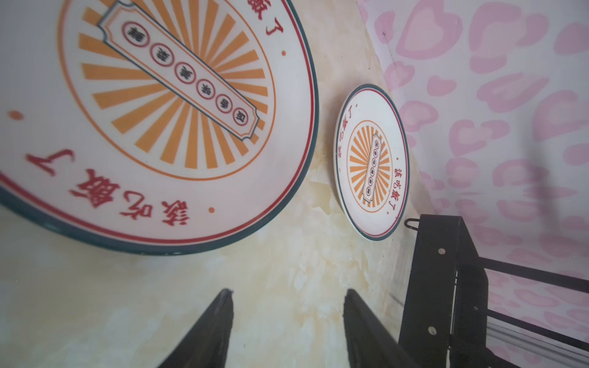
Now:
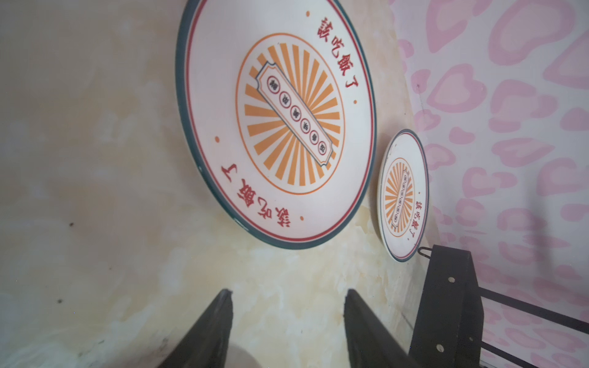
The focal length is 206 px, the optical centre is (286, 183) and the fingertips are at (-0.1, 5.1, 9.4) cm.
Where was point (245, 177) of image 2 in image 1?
[95, 167]
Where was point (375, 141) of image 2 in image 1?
[317, 100]
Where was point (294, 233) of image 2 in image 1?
[196, 231]
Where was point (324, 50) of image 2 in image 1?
out of view
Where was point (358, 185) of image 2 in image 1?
[299, 157]
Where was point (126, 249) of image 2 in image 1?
out of view
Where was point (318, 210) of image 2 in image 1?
[241, 196]
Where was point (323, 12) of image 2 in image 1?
out of view
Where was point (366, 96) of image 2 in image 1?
[297, 43]
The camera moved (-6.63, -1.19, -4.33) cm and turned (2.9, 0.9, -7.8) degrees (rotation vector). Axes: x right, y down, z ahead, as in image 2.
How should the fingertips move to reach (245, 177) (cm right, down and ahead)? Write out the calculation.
In image 1: (95, 167)
Lens distortion: small
Corrected for the turn = (95, 167) rotated by (-2.9, -0.9, 7.8) degrees = (93, 151)
Disparity in x = 93 - 245 = -152 px
Pixels from centre = 93 - 286 = -193 px
Depth = (focal length × move right - pixels from centre × move ahead) / disparity = (206 × (-6.63) - (-193) × (-4.33)) / (-152) = (-1365.78 - 835.69) / (-152) = -2201.47 / (-152) = 14.5 cm
Right of the camera = (x - centre x) × depth / focal length = (245 - 286) × 14.5 / 206 = -2.9 cm
Down from the camera = (y - centre y) × depth / focal length = (177 - 183) × 14.5 / 206 = -0.4 cm
From the fingertips = (right, down, depth) - fingertips = (-2.9, -0.4, 14.5) - (-0.1, 5.1, 9.4) = (-2.8, -5.5, 5.1) cm
Between the fingers? no
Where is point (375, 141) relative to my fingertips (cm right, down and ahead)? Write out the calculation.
In image 1: (317, 100)
Lens distortion: small
Corrected for the turn = (317, 100) rotated by (-2.9, -0.9, 7.8) degrees = (323, 117)
Disparity in x = 323 - 375 = -52 px
Pixels from centre = 323 - 286 = 37 px
Depth = (focal length × move right - pixels from centre × move ahead) / disparity = (206 × (-6.63) - 37 × (-4.33)) / (-52) = (-1365.78 - (-160.21)) / (-52) = -1205.57 / (-52) = 23.2 cm
Right of the camera ≈ 10.1 cm
Down from the camera ≈ -4.5 cm
From the fingertips = (right, down, depth) - fingertips = (10.1, -4.5, 23.2) - (-0.1, 5.1, 9.4) = (10.2, -9.6, 13.8) cm
Between the fingers? no
